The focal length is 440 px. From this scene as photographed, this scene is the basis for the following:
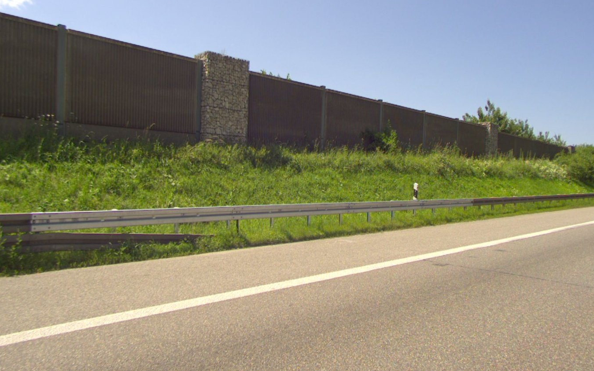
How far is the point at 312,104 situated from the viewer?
2100cm

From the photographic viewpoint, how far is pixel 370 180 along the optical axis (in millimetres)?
20061

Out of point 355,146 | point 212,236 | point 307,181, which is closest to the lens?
point 212,236

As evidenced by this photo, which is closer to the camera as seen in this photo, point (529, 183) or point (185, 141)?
point (185, 141)

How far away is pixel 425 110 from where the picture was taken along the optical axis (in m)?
28.6

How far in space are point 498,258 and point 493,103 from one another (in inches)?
1558

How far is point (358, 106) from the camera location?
2353cm

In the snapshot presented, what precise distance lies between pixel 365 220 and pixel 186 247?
638cm

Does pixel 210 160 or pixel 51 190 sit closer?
pixel 51 190

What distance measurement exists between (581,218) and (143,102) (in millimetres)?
16978

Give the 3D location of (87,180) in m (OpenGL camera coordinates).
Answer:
(-5.58, 0.14, -11.39)

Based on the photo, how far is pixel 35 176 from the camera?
10.7 metres

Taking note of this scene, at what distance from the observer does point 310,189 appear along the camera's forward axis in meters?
16.6

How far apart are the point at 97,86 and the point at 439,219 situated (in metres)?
12.2

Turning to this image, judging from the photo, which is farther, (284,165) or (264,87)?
(264,87)

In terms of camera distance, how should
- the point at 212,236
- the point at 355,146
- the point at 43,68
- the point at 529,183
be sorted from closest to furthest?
the point at 212,236 → the point at 43,68 → the point at 355,146 → the point at 529,183

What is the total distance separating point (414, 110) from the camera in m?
27.7

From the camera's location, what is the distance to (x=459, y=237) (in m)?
11.5

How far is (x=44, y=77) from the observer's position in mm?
12586

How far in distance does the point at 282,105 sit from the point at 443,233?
9.86 metres

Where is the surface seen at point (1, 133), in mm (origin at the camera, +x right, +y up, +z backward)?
(-8211, 1397, -11735)

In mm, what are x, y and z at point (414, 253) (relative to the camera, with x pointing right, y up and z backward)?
(2350, -1318, -8942)

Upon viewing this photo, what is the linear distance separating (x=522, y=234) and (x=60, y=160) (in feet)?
42.0
